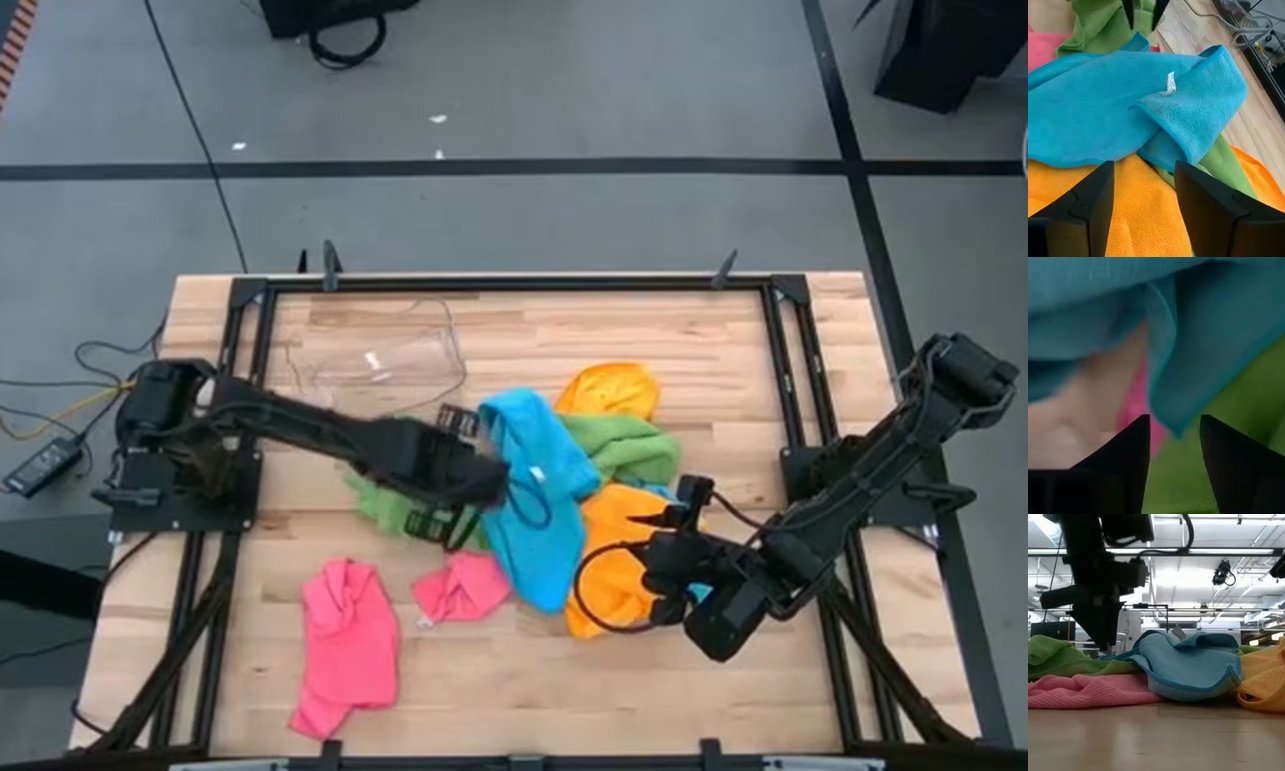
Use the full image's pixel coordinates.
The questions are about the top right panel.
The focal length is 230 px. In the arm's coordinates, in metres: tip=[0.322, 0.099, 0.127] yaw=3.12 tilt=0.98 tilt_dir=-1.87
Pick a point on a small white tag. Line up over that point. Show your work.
Small white tag: pixel (1169, 84)
Going straight down, the gripper lands at: (1080, 224)
Error right in the picture ≈ 0.050 m
Error up in the picture ≈ 0.111 m
Picture right, in the arm's axes = (cos(yaw), sin(yaw)) = (cos(3.12), sin(3.12)) = (-1.000, 0.022)
Picture up, in the arm's axes = (-sin(yaw), cos(yaw)) = (-0.022, -1.000)
Move = error right * picture right + error up * picture up = 0.050 * (-1.000, 0.022) + 0.111 * (-0.022, -1.000) = (-0.052, -0.110) m
Goal = tip + move = (0.322, 0.099) + (-0.052, -0.110) = (0.270, -0.011) m
Distance to move = sqrt((-0.052)^2 + (-0.110)^2) = 0.122 m
Lined up before the move (within 0.02 m)? 0.122 >= 0.02, so no
